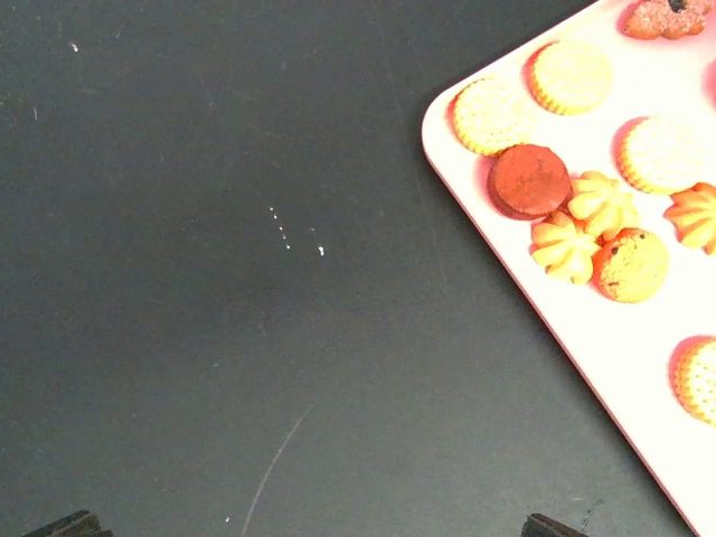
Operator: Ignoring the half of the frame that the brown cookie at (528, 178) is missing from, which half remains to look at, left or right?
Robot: Right.
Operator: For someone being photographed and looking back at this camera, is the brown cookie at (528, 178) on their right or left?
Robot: Left.
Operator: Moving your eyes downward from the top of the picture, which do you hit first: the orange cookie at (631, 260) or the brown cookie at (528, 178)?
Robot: The brown cookie.
